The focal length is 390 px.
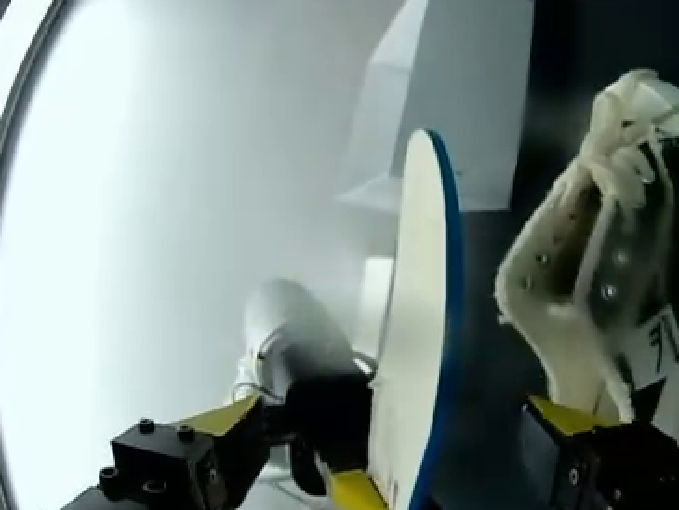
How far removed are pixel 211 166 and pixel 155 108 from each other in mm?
394

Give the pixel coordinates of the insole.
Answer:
(412, 328)

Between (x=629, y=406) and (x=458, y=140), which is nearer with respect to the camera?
(x=629, y=406)

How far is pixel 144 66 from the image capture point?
1.503 meters

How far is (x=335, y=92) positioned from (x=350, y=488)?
1.669 meters

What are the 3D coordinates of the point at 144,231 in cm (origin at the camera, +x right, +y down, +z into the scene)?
(-83.4, -10.1, 152.6)

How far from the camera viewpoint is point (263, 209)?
1.596m

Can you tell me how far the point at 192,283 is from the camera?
1.558 meters

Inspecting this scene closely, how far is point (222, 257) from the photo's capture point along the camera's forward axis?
1.576 meters

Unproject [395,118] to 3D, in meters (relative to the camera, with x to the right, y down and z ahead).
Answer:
(0.103, -0.267, 0.729)

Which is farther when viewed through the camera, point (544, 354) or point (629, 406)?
point (544, 354)

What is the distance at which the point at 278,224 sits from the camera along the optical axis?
1.604 metres

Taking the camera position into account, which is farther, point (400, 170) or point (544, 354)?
point (400, 170)

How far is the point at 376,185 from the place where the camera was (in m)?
0.448

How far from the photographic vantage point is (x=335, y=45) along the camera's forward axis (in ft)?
5.317

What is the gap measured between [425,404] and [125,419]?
1853 millimetres

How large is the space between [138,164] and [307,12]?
102.5 cm

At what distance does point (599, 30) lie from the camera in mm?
265
